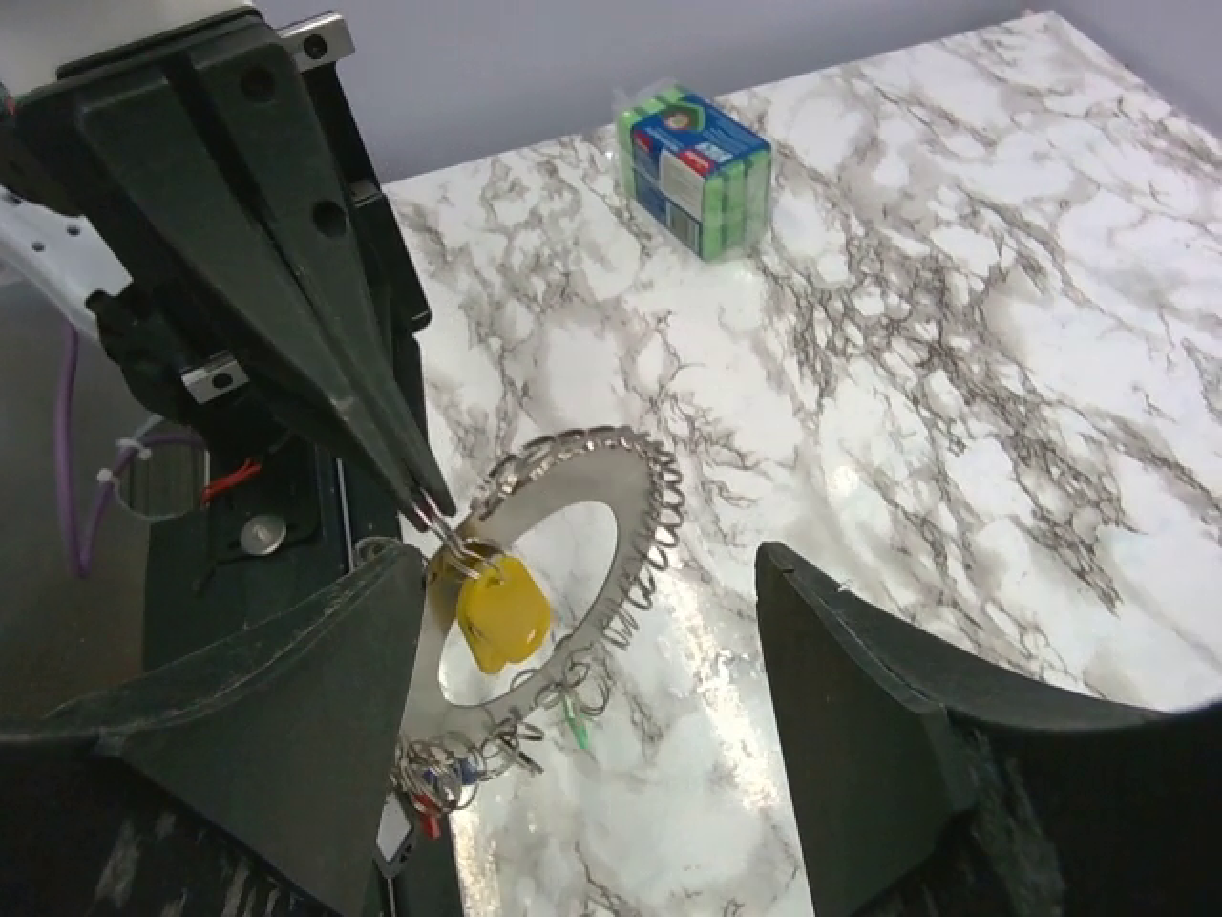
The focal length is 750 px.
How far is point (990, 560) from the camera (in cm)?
43.2
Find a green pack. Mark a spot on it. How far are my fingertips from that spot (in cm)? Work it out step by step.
Where the fingertips would meet: at (585, 562), depth ≈ 14.9 cm
Green pack: at (697, 151), depth ≈ 54.1 cm
Ahead = object depth - fingertip depth = 54.1 - 14.9 = 39.2 cm
Right of the fingertips ≈ 6.5 cm
Down from the fingertips ≈ -24.4 cm
Straight-line distance = √(ahead² + right² + down²) = √(39.2² + 6.5² + (-24.4)²) = 46.6 cm
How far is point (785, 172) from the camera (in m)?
0.635
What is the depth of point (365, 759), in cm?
11.3
